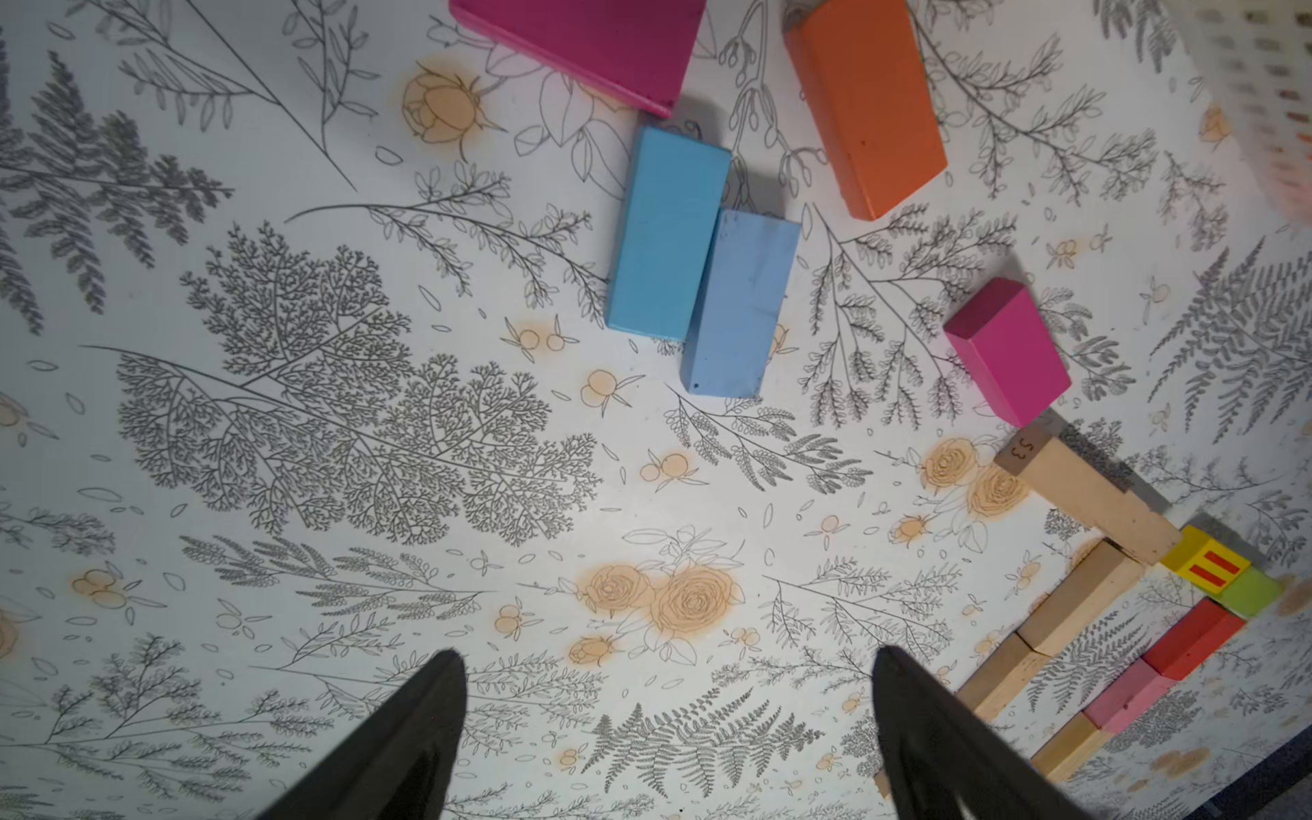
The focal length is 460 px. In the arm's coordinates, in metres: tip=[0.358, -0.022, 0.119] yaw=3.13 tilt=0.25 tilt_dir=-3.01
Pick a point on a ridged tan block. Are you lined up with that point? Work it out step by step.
Ridged tan block: pixel (1100, 579)
Spot straight below the gripper: (601, 433)
Error right in the picture ≈ 0.285 m
Error up in the picture ≈ -0.118 m
Picture right, in the arm's axes = (cos(yaw), sin(yaw)) = (cos(3.13), sin(3.13)) = (-1.000, 0.012)
Picture up, in the arm's axes = (-sin(yaw), cos(yaw)) = (-0.012, -1.000)
Move = error right · picture right + error up · picture up = 0.285 · (-1.000, 0.012) + (-0.118) · (-0.012, -1.000) = (-0.284, 0.121) m
Target = tip + move = (0.358, -0.022) + (-0.284, 0.121) = (0.074, 0.099) m
Length of the move = √((-0.284)² + 0.121²) = 0.309 m
Lined up (within 0.02 m)? 0.309 ≥ 0.02, so no
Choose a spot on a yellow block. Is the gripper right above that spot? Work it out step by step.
Yellow block: pixel (1205, 562)
Spot straight below the gripper: (601, 433)
Error right in the picture ≈ 0.363 m
Error up in the picture ≈ -0.118 m
Picture right, in the arm's axes = (cos(yaw), sin(yaw)) = (cos(3.13), sin(3.13)) = (-1.000, 0.012)
Picture up, in the arm's axes = (-sin(yaw), cos(yaw)) = (-0.012, -1.000)
Move = error right · picture right + error up · picture up = 0.363 · (-1.000, 0.012) + (-0.118) · (-0.012, -1.000) = (-0.362, 0.122) m
Target = tip + move = (0.358, -0.022) + (-0.362, 0.122) = (-0.004, 0.100) m
Length of the move = √((-0.362)² + 0.122²) = 0.382 m
Lined up (within 0.02 m)? 0.382 ≥ 0.02, so no
